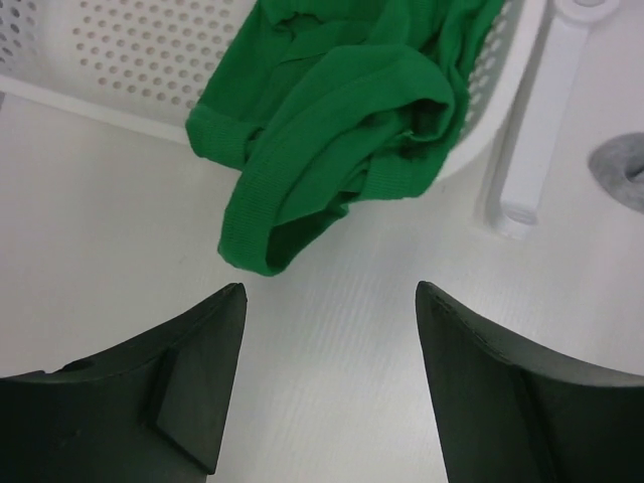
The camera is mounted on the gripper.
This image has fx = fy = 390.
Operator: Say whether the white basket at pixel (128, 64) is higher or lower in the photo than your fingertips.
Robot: higher
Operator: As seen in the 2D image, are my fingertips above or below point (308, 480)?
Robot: above
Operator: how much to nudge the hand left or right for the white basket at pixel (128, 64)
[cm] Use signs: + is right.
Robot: -15.6
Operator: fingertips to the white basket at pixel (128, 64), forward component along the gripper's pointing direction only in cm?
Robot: 21.3
